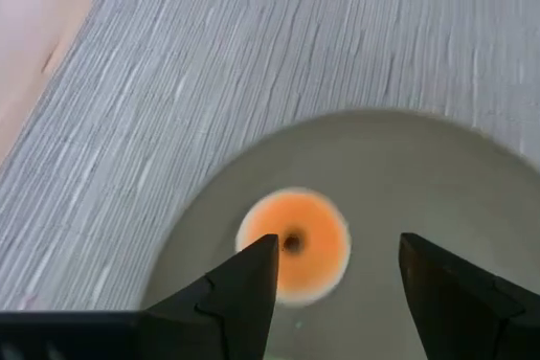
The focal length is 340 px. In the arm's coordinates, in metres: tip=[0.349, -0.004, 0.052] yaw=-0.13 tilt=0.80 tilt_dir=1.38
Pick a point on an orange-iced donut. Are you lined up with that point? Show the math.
Orange-iced donut: pixel (292, 243)
Spot straight below the gripper: (330, 275)
Error right in the picture ≈ -0.017 m
Error up in the picture ≈ 0.013 m
Picture right, in the arm's axes = (cos(yaw), sin(yaw)) = (cos(-0.13), sin(-0.13)) = (0.992, -0.130)
Picture up, in the arm's axes = (-sin(yaw), cos(yaw)) = (0.130, 0.992)
Move = error right × picture right + error up × picture up = -0.017 × (0.992, -0.130) + 0.013 × (0.130, 0.992) = (-0.015, 0.015) m
New position = tip + move = (0.349, -0.004) + (-0.015, 0.015) = (0.334, 0.011) m
Distance to move = √((-0.015)² + 0.015²) = 0.021 m
Lined up (within 0.02 m)? 0.021 ≥ 0.02, so no
